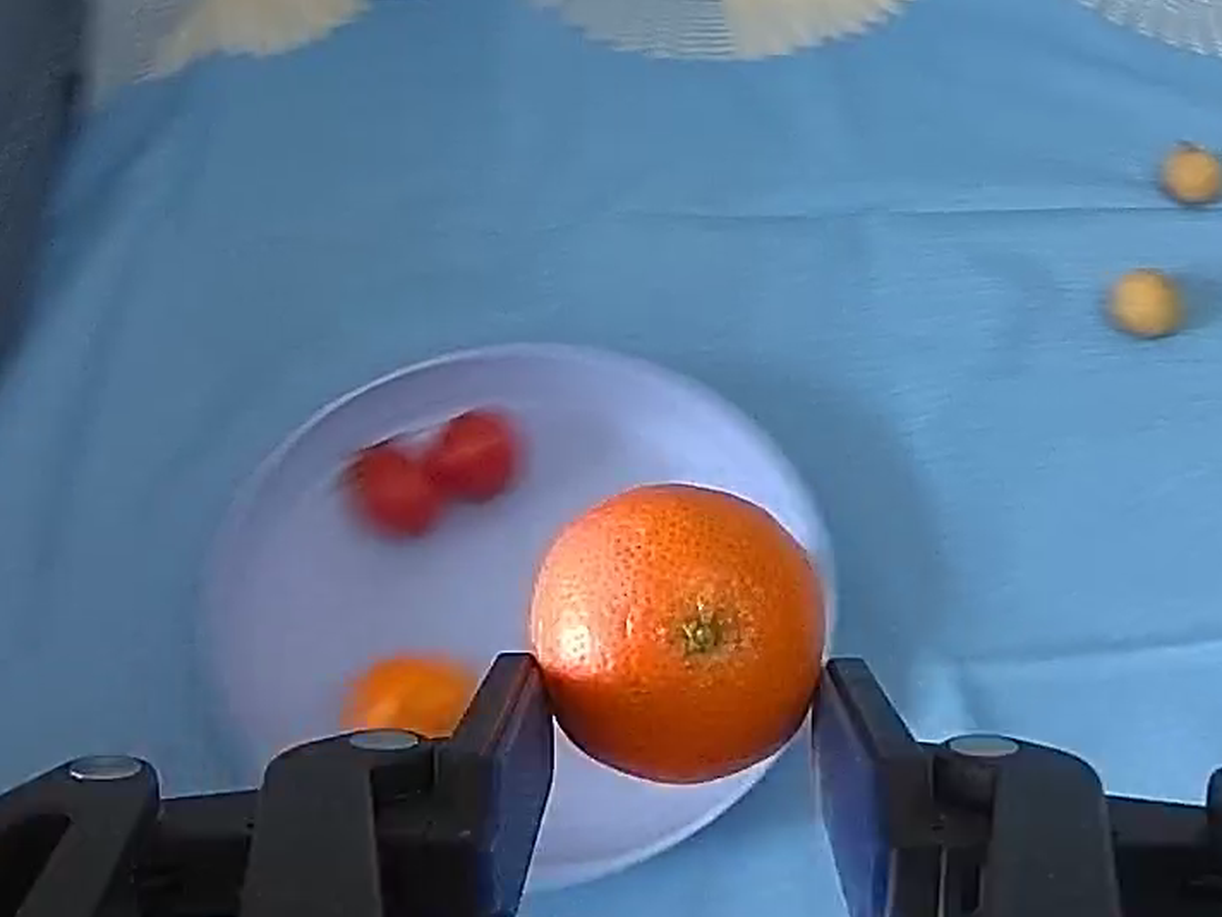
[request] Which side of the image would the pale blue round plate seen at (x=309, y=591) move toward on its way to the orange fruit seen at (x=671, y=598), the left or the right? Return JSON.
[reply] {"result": "right"}
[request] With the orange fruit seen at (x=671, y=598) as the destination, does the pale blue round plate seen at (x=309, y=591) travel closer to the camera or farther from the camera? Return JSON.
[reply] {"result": "closer"}
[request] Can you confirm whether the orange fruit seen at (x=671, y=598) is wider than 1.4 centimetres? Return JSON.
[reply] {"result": true}
